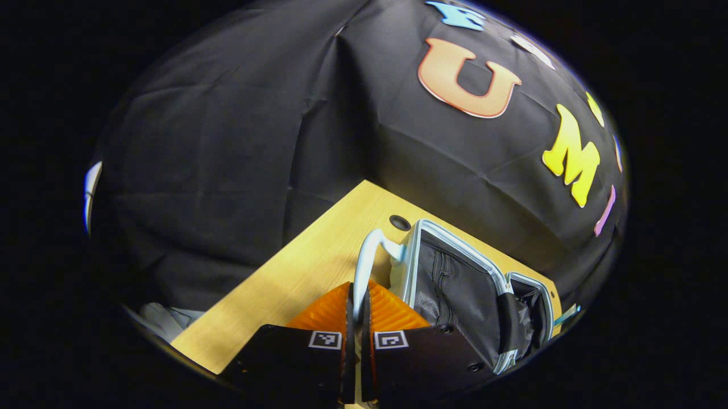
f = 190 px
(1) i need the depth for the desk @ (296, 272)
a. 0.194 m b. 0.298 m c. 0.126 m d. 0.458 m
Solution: a.
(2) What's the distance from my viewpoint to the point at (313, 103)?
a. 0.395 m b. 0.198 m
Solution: a.
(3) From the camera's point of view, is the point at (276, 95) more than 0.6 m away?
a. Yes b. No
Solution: b.
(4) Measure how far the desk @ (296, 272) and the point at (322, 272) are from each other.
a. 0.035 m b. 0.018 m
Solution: a.
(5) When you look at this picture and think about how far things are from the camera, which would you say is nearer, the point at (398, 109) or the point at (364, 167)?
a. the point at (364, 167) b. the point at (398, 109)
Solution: b.
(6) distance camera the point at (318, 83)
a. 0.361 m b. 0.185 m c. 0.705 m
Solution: a.
